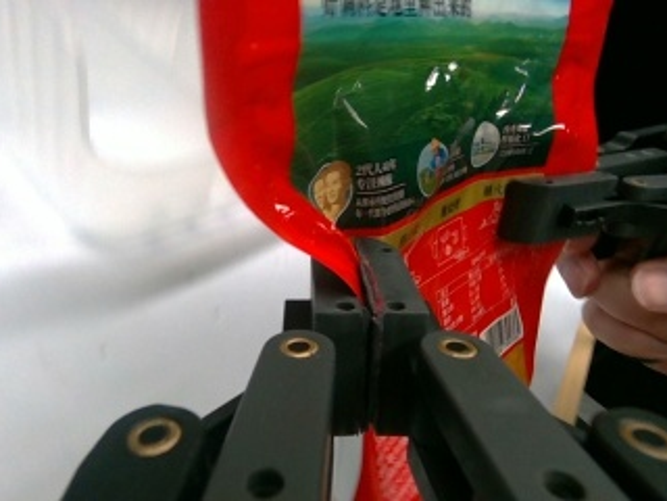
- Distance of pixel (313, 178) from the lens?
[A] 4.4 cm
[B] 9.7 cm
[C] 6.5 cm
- [B]
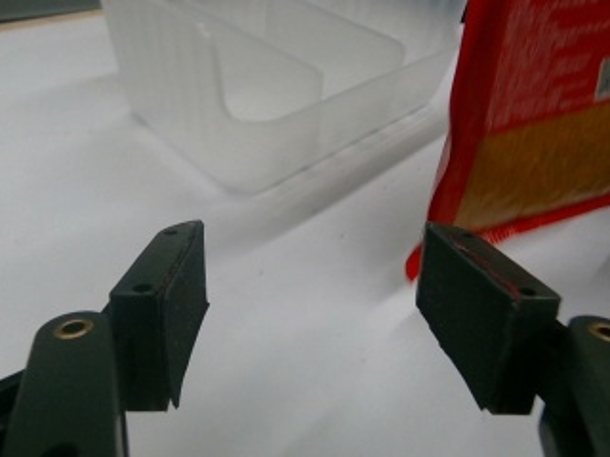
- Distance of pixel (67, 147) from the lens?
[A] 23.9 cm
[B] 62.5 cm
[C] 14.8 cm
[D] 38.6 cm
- [A]
